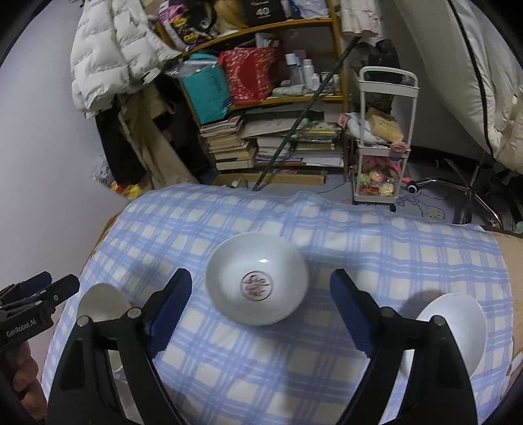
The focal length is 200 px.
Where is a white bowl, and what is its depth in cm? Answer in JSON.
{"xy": [257, 275], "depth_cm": 25.5}
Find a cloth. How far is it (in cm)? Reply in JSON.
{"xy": [298, 369], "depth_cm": 16.3}
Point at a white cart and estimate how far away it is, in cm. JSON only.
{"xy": [411, 92], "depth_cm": 37.6}
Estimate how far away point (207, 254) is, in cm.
29.2
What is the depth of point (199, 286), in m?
0.257
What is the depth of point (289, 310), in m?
0.186
